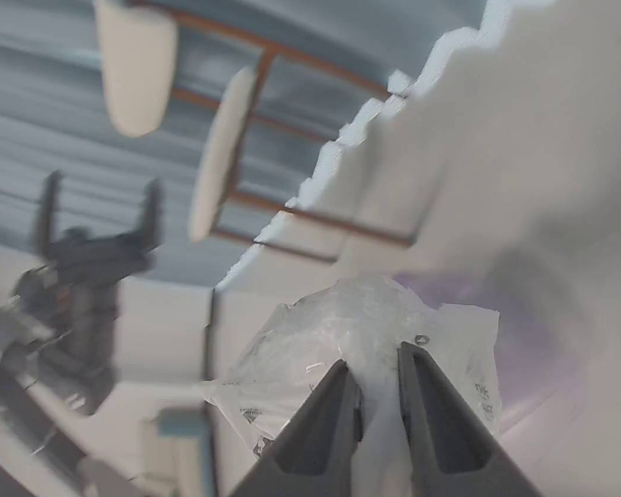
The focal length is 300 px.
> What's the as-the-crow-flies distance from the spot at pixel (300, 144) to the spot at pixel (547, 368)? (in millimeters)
Approx. 1029 millimeters.
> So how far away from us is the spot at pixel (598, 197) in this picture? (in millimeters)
Approx. 296 millimeters.
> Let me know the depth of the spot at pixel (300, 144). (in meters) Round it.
Approx. 1.12 meters.
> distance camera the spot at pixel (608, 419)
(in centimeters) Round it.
Approx. 25 centimeters.
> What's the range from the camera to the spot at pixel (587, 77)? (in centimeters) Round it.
Approx. 30 centimeters.
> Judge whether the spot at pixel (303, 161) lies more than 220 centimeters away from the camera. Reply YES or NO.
NO.
